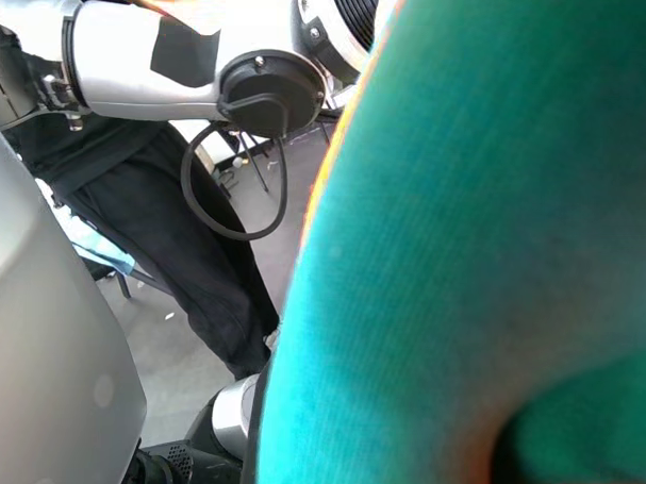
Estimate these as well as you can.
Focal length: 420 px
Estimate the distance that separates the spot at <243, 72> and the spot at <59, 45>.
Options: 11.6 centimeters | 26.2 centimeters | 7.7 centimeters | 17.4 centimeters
11.6 centimeters

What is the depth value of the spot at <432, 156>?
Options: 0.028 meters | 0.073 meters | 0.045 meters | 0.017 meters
0.045 meters

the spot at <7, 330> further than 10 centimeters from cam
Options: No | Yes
Yes

